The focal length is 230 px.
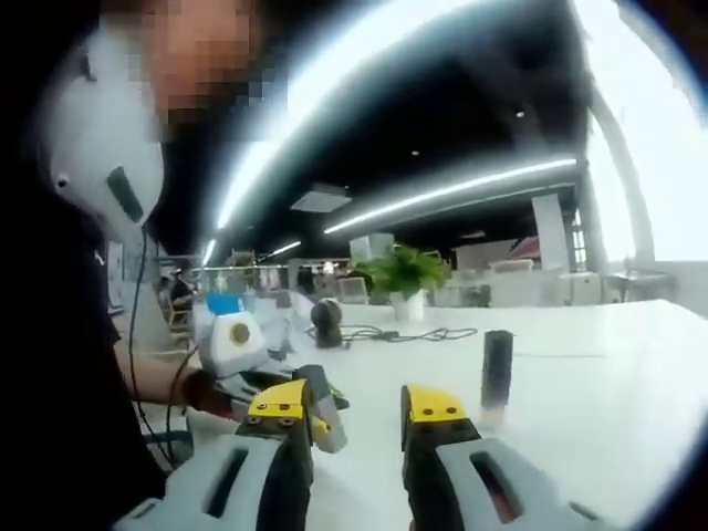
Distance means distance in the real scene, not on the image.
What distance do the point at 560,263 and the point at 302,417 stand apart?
5.509m

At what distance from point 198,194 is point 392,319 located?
384.2 cm

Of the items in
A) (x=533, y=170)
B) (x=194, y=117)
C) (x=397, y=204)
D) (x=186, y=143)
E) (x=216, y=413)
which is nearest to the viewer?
(x=216, y=413)

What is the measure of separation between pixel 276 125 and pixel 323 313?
2.404 meters

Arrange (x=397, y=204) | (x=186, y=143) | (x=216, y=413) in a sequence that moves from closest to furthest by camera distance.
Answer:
(x=216, y=413), (x=186, y=143), (x=397, y=204)

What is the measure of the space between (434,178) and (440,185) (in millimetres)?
277

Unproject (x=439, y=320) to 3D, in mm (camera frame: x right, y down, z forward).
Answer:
(315, 196, 948)

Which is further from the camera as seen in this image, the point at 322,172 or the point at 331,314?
the point at 322,172

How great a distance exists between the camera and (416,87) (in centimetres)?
172.5

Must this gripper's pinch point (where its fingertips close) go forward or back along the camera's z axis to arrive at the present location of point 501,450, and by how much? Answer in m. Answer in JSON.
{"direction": "back", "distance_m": 0.080}

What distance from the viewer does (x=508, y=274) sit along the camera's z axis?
123.7 cm

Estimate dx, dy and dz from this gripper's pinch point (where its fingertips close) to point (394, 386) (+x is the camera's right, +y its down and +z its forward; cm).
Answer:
(4.0, 14.2, 24.8)

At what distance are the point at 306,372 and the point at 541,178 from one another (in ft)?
16.646

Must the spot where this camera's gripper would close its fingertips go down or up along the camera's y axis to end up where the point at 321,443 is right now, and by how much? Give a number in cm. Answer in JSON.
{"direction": "down", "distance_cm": 8.0}

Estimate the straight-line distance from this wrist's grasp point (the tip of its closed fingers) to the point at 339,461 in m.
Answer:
0.158

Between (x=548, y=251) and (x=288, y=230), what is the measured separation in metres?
5.966

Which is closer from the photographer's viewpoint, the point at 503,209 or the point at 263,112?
the point at 263,112

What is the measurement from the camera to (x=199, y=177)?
102.83 inches

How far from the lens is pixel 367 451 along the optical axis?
20.4cm

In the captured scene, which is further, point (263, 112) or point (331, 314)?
point (263, 112)

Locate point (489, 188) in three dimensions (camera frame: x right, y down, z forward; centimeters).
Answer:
(244.2, -167.9, 393.7)

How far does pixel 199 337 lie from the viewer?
199 mm

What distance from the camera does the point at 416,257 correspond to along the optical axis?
35.75 inches

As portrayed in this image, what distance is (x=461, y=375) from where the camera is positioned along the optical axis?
0.381 meters

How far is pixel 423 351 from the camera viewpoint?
559mm

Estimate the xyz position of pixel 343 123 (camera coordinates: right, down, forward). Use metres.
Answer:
(-0.247, -1.709, 2.261)

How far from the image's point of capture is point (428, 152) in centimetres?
291.9
